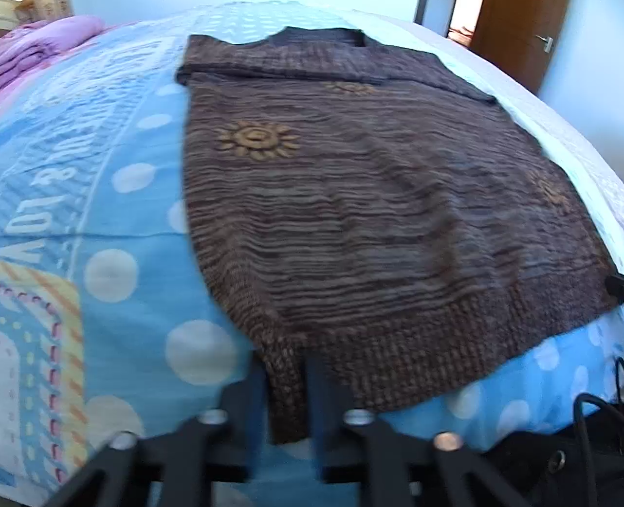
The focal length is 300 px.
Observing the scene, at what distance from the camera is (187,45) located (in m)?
0.324

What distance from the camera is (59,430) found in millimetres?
76

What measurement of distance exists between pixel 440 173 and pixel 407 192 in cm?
3.6

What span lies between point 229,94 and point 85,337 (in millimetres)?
224

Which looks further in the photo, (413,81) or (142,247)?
(413,81)

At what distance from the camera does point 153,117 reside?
0.666ft

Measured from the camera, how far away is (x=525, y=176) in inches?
8.81

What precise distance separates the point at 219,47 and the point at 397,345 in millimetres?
402

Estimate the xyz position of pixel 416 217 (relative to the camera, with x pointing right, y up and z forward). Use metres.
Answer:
(0.060, 0.021, 0.162)

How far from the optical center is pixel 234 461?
56 mm

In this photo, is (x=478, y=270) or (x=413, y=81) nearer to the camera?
(x=478, y=270)

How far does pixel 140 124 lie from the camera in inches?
7.69

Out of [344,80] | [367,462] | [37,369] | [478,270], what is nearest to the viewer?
[367,462]

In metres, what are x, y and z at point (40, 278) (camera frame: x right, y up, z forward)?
(-0.144, -0.008, 0.109)

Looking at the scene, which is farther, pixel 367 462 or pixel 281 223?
pixel 281 223

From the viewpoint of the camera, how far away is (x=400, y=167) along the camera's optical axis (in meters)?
0.183

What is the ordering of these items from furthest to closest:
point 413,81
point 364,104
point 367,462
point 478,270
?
point 413,81 → point 364,104 → point 478,270 → point 367,462

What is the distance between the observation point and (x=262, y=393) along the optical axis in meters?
0.083

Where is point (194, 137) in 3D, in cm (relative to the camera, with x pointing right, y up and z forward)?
(-7.7, 8.0, 18.0)

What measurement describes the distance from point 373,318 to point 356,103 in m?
0.205

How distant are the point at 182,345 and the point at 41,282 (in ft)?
0.302

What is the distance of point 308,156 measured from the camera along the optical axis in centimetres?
18.0

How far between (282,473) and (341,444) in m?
0.052
